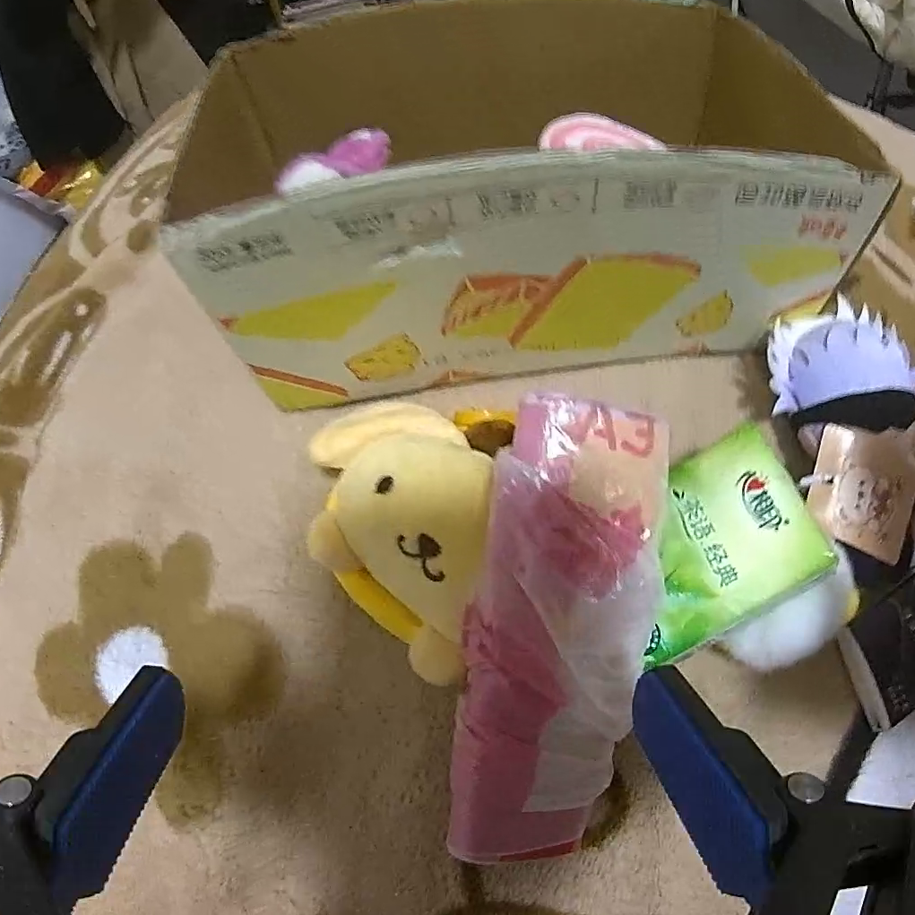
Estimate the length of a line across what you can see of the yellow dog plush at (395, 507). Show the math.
Real size ~ 7.7 cm
Edges: (383, 626), (407, 403)
Size in pixels = sqrt((407 - 383)**2 + (626 - 403)**2) = 224 px
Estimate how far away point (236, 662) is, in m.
0.192
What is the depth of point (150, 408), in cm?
24.4
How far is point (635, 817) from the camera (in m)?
0.153
